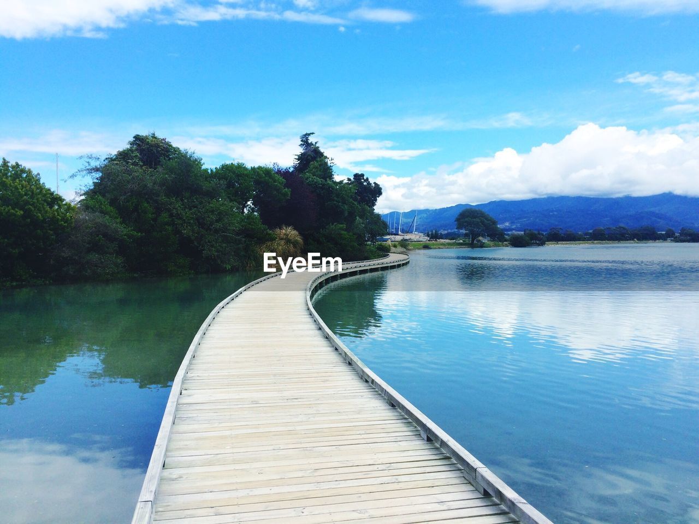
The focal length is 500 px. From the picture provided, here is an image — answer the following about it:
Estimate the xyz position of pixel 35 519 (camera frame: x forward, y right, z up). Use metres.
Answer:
(4.11, -2.59, -2.13)

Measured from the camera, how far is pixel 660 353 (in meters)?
10.1

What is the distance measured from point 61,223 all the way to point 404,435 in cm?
2018

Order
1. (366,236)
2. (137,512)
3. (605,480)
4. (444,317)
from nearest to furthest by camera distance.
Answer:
(137,512) < (605,480) < (444,317) < (366,236)

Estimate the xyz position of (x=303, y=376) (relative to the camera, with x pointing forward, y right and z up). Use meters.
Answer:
(6.77, -0.63, -1.56)

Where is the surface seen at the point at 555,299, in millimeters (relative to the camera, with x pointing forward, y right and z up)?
(18406, 7642, -1407)

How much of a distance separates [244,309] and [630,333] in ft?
31.7

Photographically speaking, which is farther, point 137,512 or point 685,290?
point 685,290

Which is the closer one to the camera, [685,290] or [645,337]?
[645,337]

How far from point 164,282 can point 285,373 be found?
57.8ft

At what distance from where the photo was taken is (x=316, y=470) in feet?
13.1

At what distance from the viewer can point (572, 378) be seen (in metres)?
8.41

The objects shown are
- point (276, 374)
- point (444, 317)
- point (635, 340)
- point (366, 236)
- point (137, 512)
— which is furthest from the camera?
point (366, 236)

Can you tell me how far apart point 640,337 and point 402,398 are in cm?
910

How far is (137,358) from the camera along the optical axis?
945 centimetres

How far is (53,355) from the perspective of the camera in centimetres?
972

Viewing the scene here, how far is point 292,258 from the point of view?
30.8 metres

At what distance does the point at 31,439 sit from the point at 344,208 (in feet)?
121

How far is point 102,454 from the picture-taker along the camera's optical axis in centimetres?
536

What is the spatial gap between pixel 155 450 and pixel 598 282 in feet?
84.4

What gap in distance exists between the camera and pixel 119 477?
4875 mm

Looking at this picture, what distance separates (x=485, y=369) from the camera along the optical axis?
8922 mm

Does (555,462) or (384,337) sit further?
(384,337)
